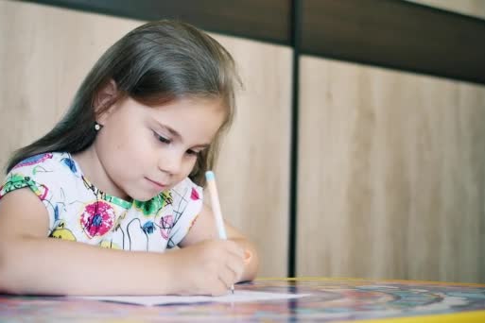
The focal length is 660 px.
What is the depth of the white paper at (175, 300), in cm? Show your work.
Edge pixels: (80, 297), (307, 294)
Physical size ≈ 23.4 cm
Size in the image = √((307 - 80)² + (297 - 294)²) = 227 px
Depth = focal length × physical size / size in the image = 660 × 23.4 / 227 = 68.0 cm
